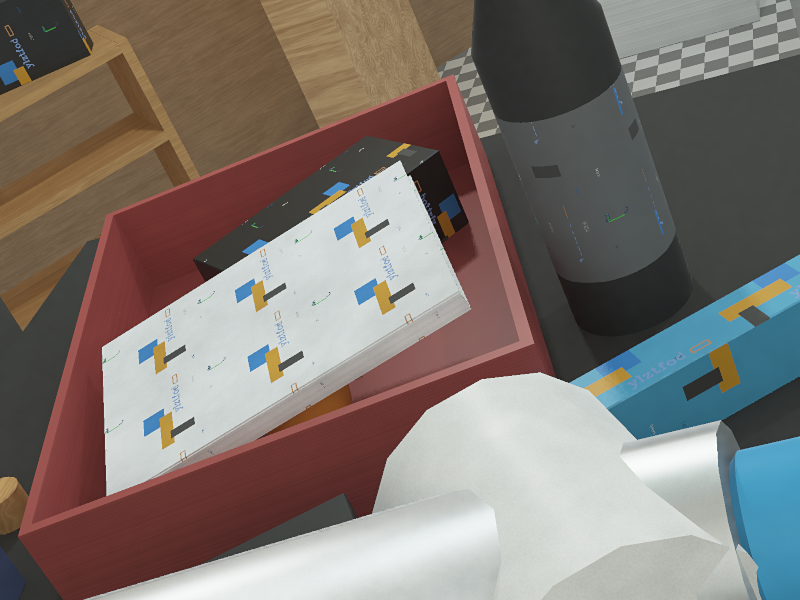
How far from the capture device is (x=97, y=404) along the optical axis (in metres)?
0.89

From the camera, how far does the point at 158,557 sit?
74.3 cm

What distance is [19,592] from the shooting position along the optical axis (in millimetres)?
817

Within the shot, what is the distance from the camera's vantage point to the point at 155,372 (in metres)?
0.83

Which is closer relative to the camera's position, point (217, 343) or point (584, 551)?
point (584, 551)

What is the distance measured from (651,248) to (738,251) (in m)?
0.08

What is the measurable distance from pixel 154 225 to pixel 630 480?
0.69 metres

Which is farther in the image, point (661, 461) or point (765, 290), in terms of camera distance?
point (765, 290)

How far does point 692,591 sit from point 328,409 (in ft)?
1.26

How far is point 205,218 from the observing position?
107.6 centimetres

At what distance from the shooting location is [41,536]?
0.73m

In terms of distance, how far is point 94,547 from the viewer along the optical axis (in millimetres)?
737

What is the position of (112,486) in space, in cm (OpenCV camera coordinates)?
(-16.5, 10.7, 76.8)

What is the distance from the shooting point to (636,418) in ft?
2.24

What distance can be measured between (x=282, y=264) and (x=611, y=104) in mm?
236

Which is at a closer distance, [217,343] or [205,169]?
[217,343]

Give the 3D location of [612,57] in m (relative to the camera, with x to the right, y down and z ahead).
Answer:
(0.116, -0.132, 0.730)
